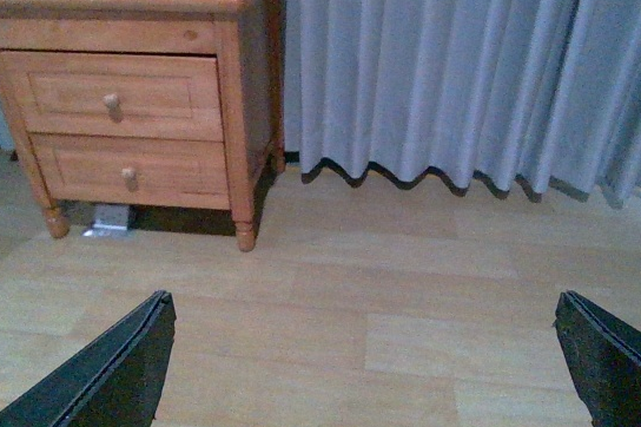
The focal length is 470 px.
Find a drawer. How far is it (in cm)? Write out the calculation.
Location: (68, 92)
Edge pixels: (14, 92), (218, 99)
Span in the image = sqrt((218 - 14)^2 + (99 - 92)^2) = 204 px
True span ≈ 36.7 cm
Distance from the camera = focal length * true span / span in the image = 470 * 36.7 / 204 = 84.6 cm
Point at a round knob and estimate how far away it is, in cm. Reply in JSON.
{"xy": [110, 100], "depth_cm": 79.9}
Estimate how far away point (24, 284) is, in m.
0.89
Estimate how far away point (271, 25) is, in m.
0.94
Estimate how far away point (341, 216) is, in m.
1.13
